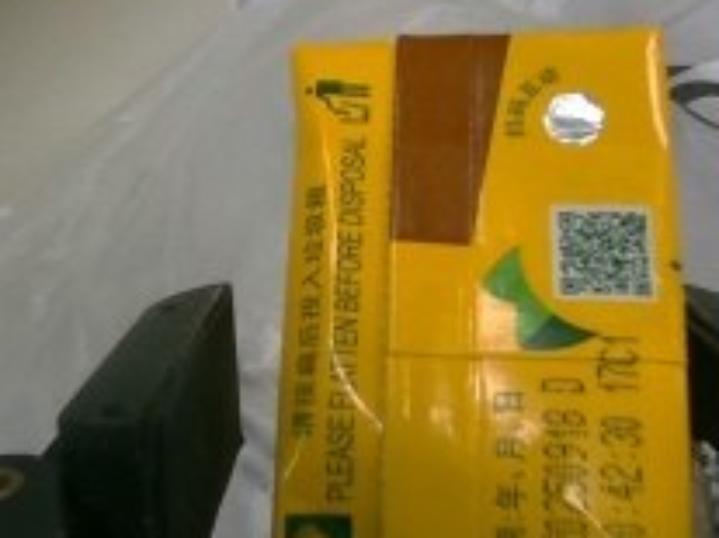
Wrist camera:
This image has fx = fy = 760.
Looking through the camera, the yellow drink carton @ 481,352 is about 71 millimeters away.
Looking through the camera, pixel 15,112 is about 151 millimeters away.
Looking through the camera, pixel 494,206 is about 75 millimeters away.
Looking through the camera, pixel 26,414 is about 149 millimeters away.
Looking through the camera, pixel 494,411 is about 69 millimeters away.
